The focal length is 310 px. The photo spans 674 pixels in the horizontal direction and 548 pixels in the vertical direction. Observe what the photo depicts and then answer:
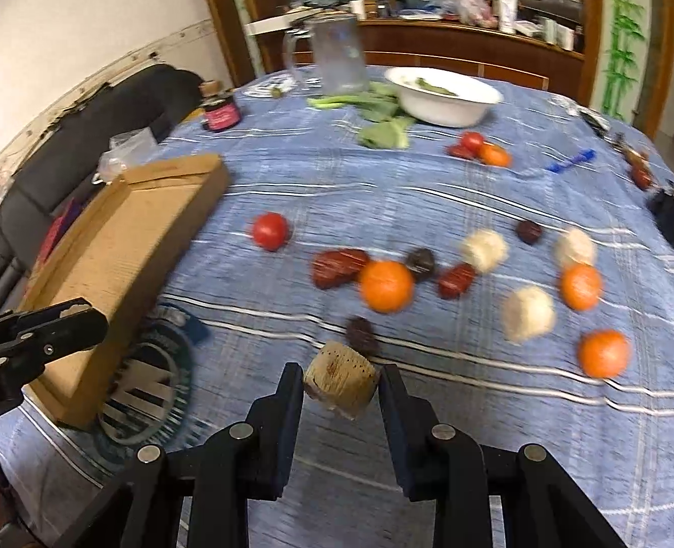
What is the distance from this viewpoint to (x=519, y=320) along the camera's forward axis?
163 millimetres

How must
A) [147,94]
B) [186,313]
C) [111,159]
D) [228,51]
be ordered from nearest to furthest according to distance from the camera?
[186,313], [111,159], [147,94], [228,51]

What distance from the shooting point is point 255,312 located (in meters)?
0.22

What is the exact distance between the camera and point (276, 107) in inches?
18.51

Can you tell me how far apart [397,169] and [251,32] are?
1.16m

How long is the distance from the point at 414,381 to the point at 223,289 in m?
0.16

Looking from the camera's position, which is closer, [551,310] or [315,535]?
[315,535]

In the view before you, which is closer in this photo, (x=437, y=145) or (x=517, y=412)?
(x=517, y=412)

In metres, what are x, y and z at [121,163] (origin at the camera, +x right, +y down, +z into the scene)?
(-0.581, -0.309, 0.651)

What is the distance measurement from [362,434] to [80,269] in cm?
37.3

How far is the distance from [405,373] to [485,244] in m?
0.10

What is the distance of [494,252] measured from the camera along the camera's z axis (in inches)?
7.82

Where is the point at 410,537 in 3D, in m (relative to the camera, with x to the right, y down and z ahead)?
(0.038, 0.135, 0.114)

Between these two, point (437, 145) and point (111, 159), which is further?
point (111, 159)

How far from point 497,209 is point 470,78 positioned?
0.26 metres

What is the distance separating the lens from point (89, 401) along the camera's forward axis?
6.57 inches

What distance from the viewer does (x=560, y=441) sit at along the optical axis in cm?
12.7

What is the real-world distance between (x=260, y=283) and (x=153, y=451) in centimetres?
17.8

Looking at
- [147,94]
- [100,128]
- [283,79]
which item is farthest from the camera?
[147,94]

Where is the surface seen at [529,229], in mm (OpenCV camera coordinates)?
(155, -38, 215)

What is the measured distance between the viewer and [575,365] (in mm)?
153

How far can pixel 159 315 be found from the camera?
0.739 ft

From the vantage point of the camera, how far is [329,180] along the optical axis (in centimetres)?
30.5
